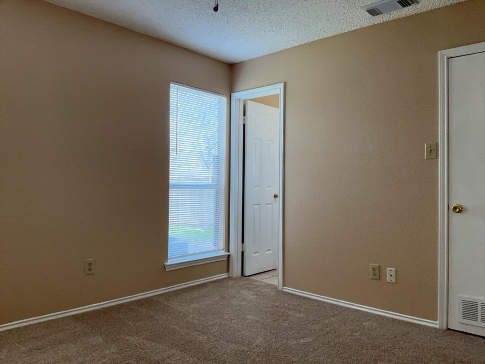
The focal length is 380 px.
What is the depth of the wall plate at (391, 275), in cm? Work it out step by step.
Opposite edges: (391, 267), (391, 282)
Physical size ≈ 12.5 cm
Size in the image = 282 − 267 = 15 px
Distance = focal length × physical size / size in the image = 380 × 12.5 / 15 = 316.7 cm
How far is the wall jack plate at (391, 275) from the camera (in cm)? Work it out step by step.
Opposite edges: (391, 267), (391, 282)
Physical size ≈ 12.5 cm
Size in the image = 282 − 267 = 15 px
Distance = focal length × physical size / size in the image = 380 × 12.5 / 15 = 316.7 cm
